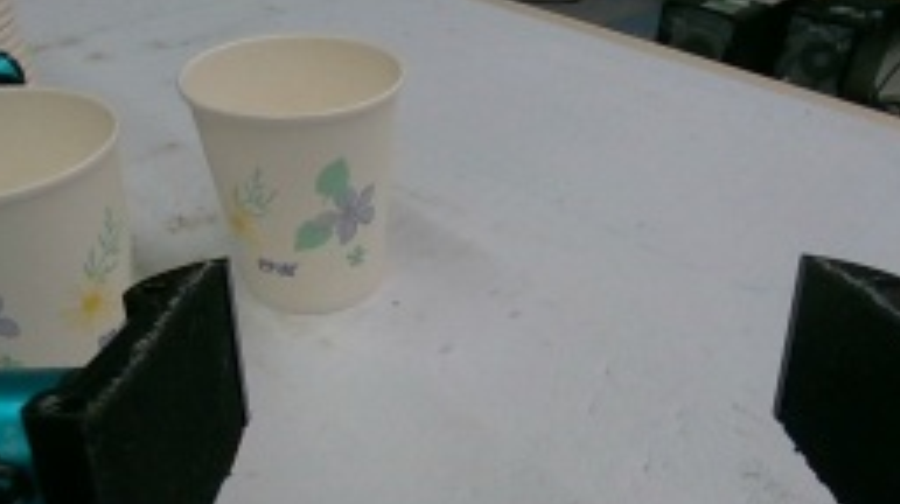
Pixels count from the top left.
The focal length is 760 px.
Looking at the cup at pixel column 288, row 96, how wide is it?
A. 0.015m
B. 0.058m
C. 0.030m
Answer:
B
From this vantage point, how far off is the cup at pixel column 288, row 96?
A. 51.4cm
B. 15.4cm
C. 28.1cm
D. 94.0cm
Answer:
C
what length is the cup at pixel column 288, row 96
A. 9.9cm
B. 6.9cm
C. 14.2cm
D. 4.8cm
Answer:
A
